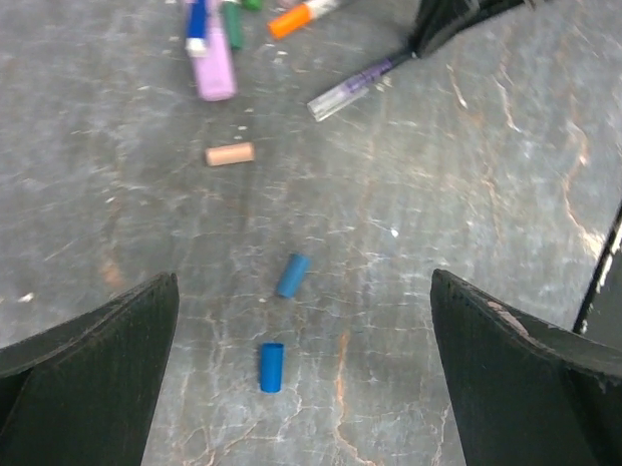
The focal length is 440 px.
Operator: What forward distance along the approach axis separates the fingertips from the orange cap at 294,18? Answer in a sentence.
Robot: Along where the gripper points, the separation between its tips and the orange cap at 294,18 is 221 mm.
Operator: Does the pink pen at 212,66 appear on the right-hand side relative to the gripper? Answer yes or no.
Robot: no
Operator: Compute the depth of the pink pen at 212,66 in camera coordinates. Answer in a sentence.
Robot: The distance between the lens and the pink pen at 212,66 is 284 mm.
